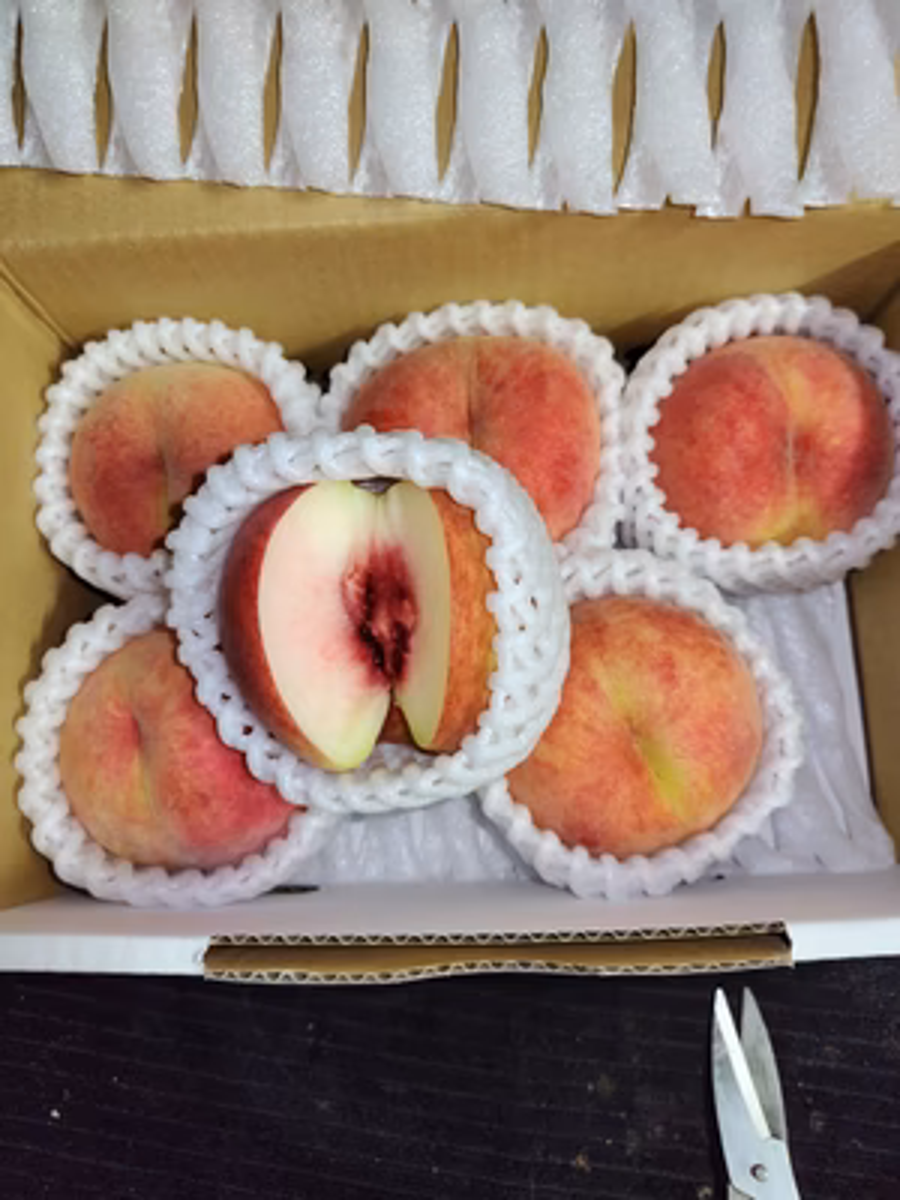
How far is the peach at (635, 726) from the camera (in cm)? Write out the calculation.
Edges: (689, 609), (594, 855)
Physical size ≈ 8.7 cm
Size in pixels = √((689 - 594)² + (855 - 609)²) = 264 px
Focal length ≈ 800 px
Depth = focal length · physical size / size in pixels = 800 · 8.7 / 264 = 26.4 cm
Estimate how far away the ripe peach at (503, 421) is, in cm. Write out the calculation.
Edges: (367, 378), (592, 498)
Physical size ≈ 9.0 cm
Size in pixels = √((592 - 367)² + (498 - 378)²) = 255 px
Depth = focal length · physical size / size in pixels = 800 · 9.0 / 255 = 28.2 cm
